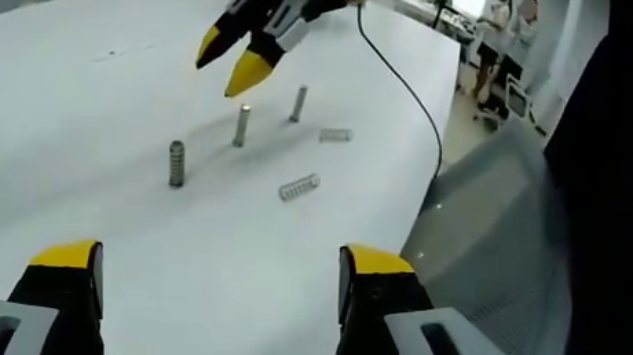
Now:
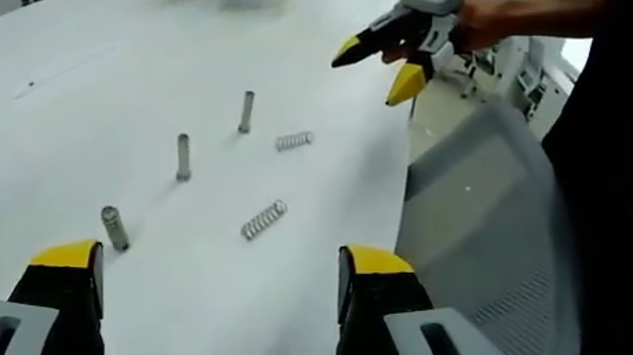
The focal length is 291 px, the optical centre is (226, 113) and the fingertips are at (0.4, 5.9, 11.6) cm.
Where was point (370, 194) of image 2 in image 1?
[393, 193]
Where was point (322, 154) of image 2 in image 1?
[358, 149]
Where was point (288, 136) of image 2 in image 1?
[330, 130]
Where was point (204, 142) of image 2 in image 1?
[258, 123]
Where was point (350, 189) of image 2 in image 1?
[376, 181]
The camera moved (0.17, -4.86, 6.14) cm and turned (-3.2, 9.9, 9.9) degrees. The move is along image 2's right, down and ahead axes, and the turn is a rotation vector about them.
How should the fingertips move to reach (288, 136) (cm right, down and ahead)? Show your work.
Match in image 1: (330, 130)
Lens distortion: small
Corrected for the turn = (330, 130) rotated by (3.2, -9.9, -9.9) degrees = (276, 100)
Shift in y = 100 - 136 = -36 px
Pixels from centre = 100 - 113 = -13 px
Depth = (focal length * move down - pixels from centre * move ahead) / shift = (291 * (-4.86) - (-13) * 6.14) / (-36) = (-1414.26 - (-79.82)) / (-36) = -1334.44 / (-36) = 37.1 cm
Right of the camera = (x - centre x) * depth / focal length = (288 - 226) * 37.1 / 291 = 7.9 cm
Down from the camera = (y - centre y) * depth / focal length = (136 - 113) * 37.1 / 291 = 2.9 cm
Offset = (right, down, depth) - fingertips = (7.9, 2.9, 37.1) - (0.4, 5.9, 11.6) = (7.5, -3.0, 25.5) cm
Would closing now pinch that exact spot? no
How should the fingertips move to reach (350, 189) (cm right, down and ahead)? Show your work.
Match in image 1: (376, 181)
Lens distortion: large, but it mostly cancels out here
Corrected for the turn = (376, 181) rotated by (3.2, -9.9, -9.9) degrees = (323, 139)
Shift in y = 139 - 189 = -50 px
Pixels from centre = 139 - 113 = 26 px
Depth = (focal length * move down - pixels from centre * move ahead) / shift = (291 * (-4.86) - 26 * 6.14) / (-50) = (-1414.26 - 159.64) / (-50) = -1573.9 / (-50) = 31.5 cm
Right of the camera ≈ 14.6 cm
Down from the camera ≈ 8.9 cm
Offset = (right, down, depth) - fingertips = (14.6, 8.9, 31.5) - (0.4, 5.9, 11.6) = (14.2, 3.0, 19.9) cm
Would closing now pinch that exact spot? no
